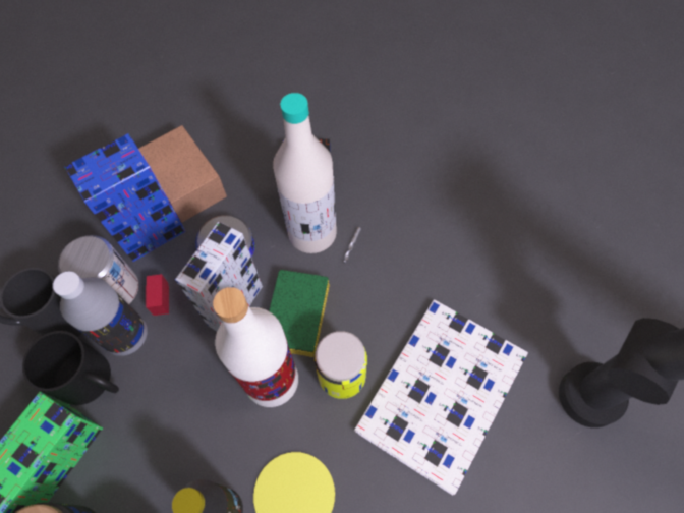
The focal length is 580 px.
**Question:** please estimate depth for the block at 157,294
**Answer:** 83.8 cm

**Question:** 100 cm — is the point at 311,146 closer than that to the camera? Reply YES or NO.
**Answer:** YES

**Question:** How far is the book at 442,396 from me, looking through this camera?
**Answer:** 78.5 cm

